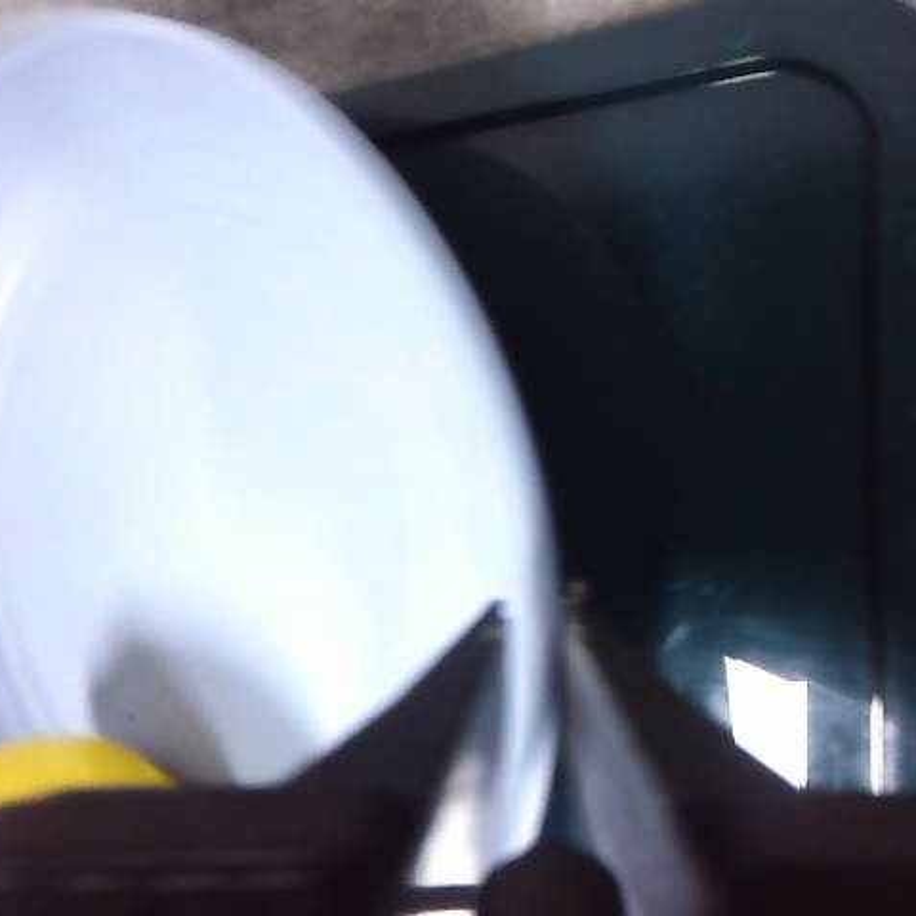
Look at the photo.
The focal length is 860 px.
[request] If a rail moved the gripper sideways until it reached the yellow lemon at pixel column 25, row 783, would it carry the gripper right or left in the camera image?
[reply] left
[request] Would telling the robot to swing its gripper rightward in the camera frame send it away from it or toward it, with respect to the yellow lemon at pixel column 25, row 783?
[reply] away from it
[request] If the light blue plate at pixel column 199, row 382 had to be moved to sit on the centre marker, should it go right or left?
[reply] right
